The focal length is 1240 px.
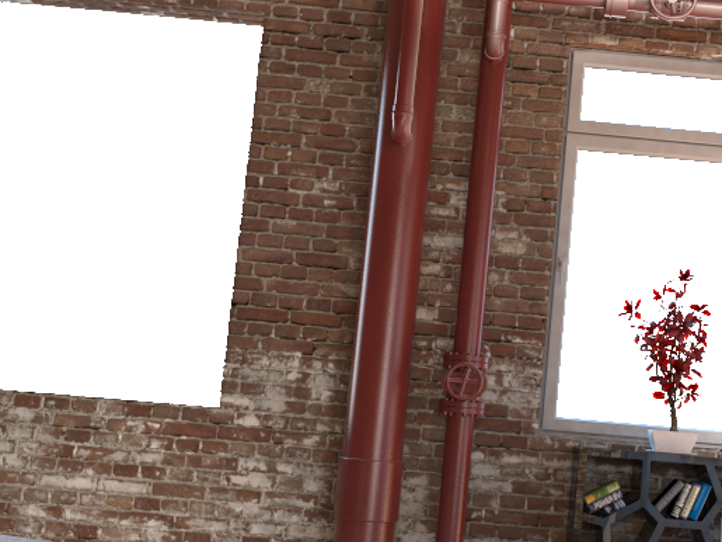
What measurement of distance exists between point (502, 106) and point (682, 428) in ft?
5.47

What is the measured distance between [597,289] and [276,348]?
1.47 m

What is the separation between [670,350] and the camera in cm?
518

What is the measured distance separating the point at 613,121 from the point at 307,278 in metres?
1.59

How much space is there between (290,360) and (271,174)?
2.76ft

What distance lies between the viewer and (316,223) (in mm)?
5649

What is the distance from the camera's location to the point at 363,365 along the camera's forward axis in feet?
17.2

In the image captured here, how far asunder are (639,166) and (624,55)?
20.8 inches

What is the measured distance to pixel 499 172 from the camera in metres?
5.61

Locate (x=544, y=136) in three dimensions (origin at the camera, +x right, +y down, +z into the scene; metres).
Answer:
(0.84, -0.61, 5.62)

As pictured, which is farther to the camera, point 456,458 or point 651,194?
point 651,194

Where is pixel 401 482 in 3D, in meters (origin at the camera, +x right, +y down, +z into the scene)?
(0.18, 0.90, 5.28)

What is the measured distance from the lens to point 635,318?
5.57 m

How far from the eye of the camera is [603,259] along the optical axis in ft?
18.4

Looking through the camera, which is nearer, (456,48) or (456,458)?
(456,458)

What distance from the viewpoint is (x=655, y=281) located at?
18.3 ft

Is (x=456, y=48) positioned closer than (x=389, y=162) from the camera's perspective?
No

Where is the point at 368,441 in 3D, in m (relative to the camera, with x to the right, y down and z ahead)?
(0.04, 0.71, 5.20)

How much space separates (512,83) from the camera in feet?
18.6

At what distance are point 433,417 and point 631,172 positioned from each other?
1.46 meters

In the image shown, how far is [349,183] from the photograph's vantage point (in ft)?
18.6
